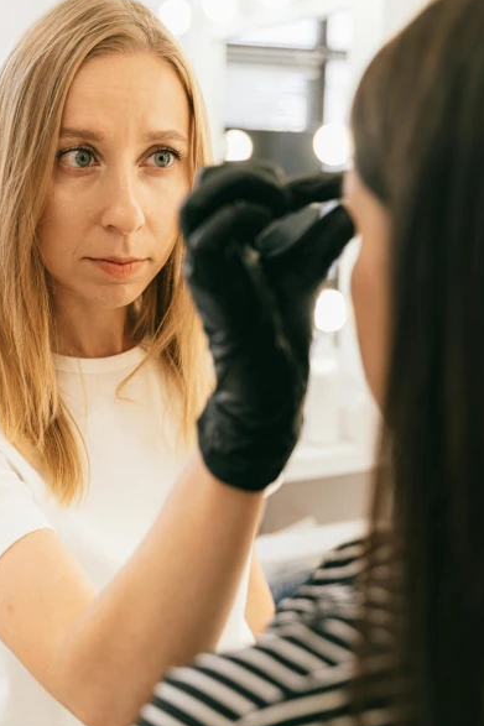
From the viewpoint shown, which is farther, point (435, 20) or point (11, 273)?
point (11, 273)

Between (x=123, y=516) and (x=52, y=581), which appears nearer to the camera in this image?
(x=52, y=581)

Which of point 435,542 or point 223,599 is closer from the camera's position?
point 435,542

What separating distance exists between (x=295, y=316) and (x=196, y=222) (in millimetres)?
87

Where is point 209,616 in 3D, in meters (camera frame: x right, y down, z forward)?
(-0.02, 0.15, 0.50)

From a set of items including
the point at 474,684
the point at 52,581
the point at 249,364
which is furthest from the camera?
the point at 52,581

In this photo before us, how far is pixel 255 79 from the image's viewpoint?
1.77m

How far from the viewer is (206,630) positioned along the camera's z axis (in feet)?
1.67

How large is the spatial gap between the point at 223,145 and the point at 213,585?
1.49 metres

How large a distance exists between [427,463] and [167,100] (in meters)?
0.54

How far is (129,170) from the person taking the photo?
0.77 m

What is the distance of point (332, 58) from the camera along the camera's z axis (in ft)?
5.24

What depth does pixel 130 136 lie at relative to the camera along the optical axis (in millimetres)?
763

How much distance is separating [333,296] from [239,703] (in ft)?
4.62

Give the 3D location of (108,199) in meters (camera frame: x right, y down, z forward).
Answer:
(-0.12, -0.15, 0.77)

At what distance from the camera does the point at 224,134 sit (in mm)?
1852

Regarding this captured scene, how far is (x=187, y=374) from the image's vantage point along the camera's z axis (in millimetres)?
916

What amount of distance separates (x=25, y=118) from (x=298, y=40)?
41.1 inches

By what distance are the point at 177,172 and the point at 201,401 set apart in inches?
9.6

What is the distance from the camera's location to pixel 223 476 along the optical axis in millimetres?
483

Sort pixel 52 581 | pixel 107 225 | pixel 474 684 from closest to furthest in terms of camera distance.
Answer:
pixel 474 684
pixel 52 581
pixel 107 225

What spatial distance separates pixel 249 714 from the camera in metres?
0.37

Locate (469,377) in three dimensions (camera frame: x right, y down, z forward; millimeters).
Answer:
(92, 6, 348)
